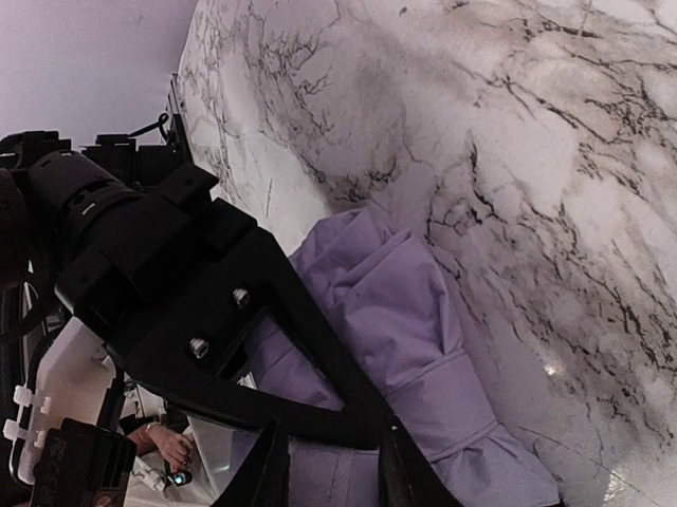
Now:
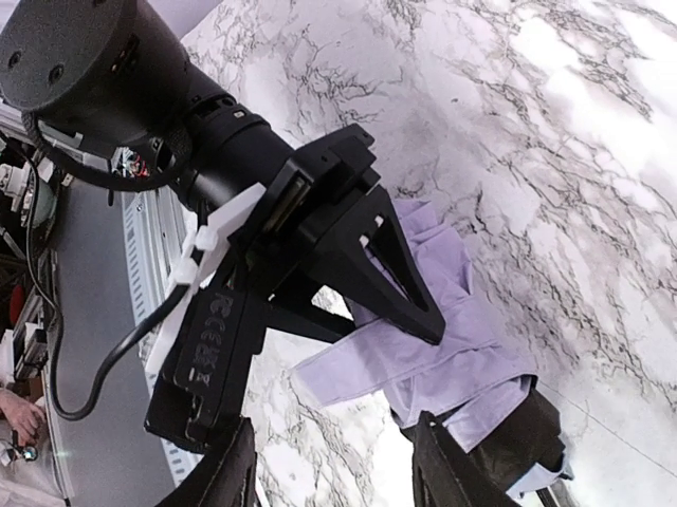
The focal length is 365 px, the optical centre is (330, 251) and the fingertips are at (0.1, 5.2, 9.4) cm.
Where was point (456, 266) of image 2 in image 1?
[423, 306]
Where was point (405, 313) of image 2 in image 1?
[287, 427]
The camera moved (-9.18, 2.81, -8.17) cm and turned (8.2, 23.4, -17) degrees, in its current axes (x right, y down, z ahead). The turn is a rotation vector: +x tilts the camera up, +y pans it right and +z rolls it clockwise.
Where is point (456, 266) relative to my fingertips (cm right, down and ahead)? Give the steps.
In image 1: (423, 306)
Lens distortion: small
Without the rotation = (423, 306) rotated by (-8.2, -23.4, 17) degrees = (245, 363)
Disparity in x = 245 - 456 = -211 px
Pixels from centre = 245 - 330 = -85 px
Depth = (focal length · move right - pixels from centre · move ahead) / disparity = (365 · (-9.18) - (-85) · (-8.17)) / (-211) = (-3350.7 - 694.45) / (-211) = -4045.15 / (-211) = 19.2 cm
Right of the camera ≈ 6.9 cm
Down from the camera ≈ 0.9 cm
Offset = (right, down, depth) - fingertips = (6.9, 0.9, 19.2) - (0.1, 5.2, 9.4) = (6.8, -4.3, 9.8) cm
Between the fingers? no
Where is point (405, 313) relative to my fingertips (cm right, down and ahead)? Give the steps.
In image 1: (287, 427)
Lens distortion: large, but it has little effect on this depth
Without the rotation = (287, 427) rotated by (-8.2, -23.4, 17) degrees = (28, 487)
Disparity in x = 28 - 405 = -377 px
Pixels from centre = 28 - 330 = -302 px
Depth = (focal length · move right - pixels from centre · move ahead) / disparity = (365 · (-9.18) - (-302) · (-8.17)) / (-377) = (-3350.7 - 2467.34) / (-377) = -5818.04 / (-377) = 15.4 cm
Right of the camera ≈ 3.3 cm
Down from the camera ≈ 2.7 cm
Offset = (right, down, depth) - fingertips = (3.3, 2.7, 15.4) - (0.1, 5.2, 9.4) = (3.2, -2.5, 6.0) cm
Between the fingers? no
